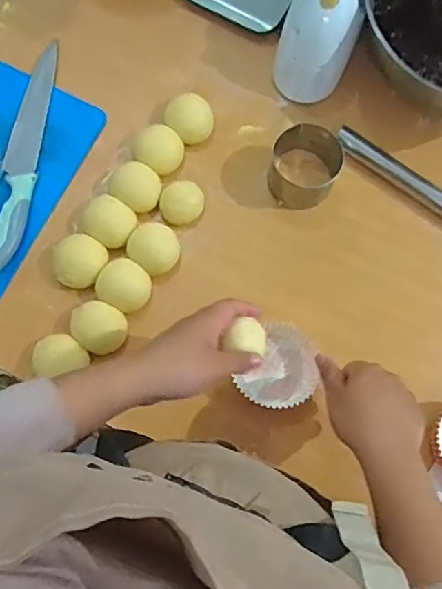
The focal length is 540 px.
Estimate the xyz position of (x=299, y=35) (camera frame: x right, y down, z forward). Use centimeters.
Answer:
(8.8, -29.0, 64.5)

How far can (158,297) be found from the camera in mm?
618

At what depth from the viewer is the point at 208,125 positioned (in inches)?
26.73

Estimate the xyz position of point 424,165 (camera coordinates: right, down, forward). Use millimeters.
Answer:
(253, -159, 702)

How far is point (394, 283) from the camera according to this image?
24.92 inches

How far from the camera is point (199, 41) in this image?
2.395 ft

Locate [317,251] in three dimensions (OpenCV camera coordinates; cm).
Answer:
(11.3, -4.9, 65.0)

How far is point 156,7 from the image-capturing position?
0.74 meters

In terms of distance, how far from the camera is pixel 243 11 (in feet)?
2.39

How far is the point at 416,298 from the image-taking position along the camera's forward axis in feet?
2.06

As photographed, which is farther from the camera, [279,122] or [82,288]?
[279,122]

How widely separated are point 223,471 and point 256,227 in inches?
13.80

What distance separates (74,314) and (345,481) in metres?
0.34

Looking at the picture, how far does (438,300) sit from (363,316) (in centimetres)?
9.0

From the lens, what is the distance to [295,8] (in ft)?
2.17

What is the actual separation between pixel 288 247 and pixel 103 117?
28.0cm

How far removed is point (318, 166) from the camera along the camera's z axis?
677 millimetres

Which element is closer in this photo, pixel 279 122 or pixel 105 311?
pixel 105 311

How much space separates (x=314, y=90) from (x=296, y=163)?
0.09 metres

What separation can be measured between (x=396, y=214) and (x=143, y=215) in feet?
0.99

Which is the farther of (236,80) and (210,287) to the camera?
(236,80)
